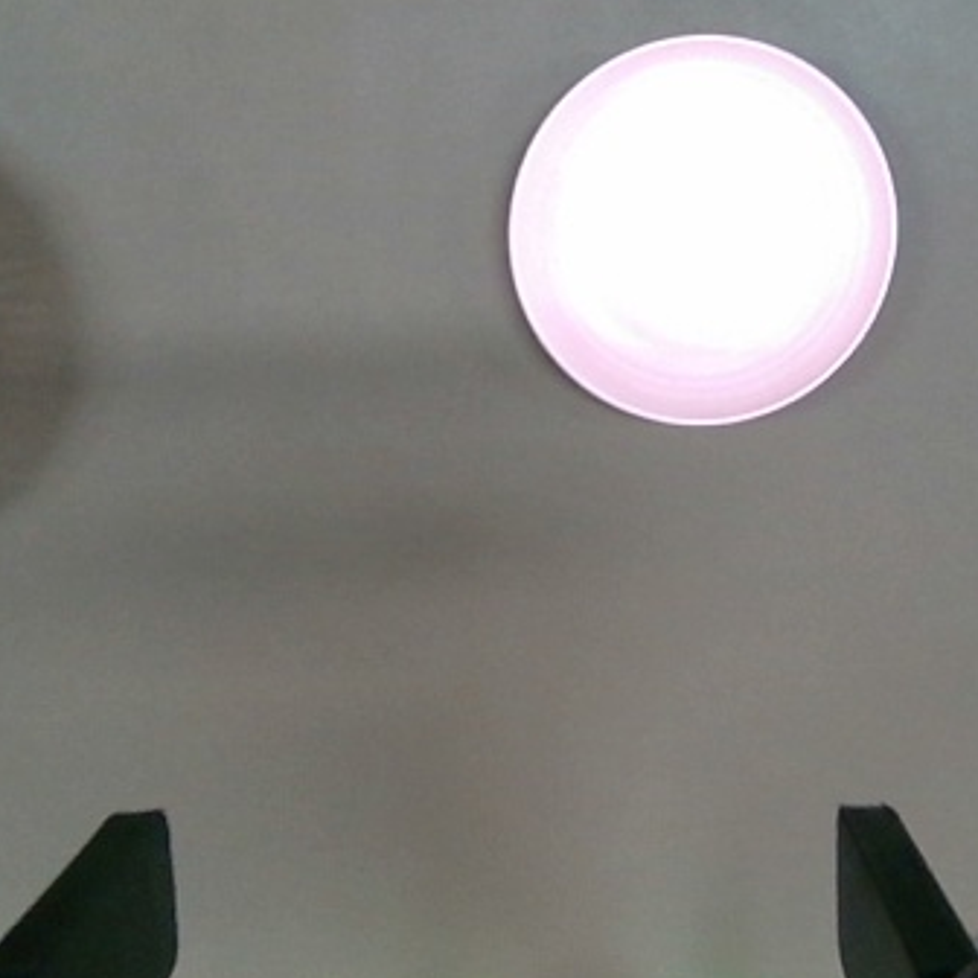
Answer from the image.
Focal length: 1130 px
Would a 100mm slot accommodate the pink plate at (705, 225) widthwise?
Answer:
No
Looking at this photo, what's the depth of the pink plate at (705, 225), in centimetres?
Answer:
59.0cm
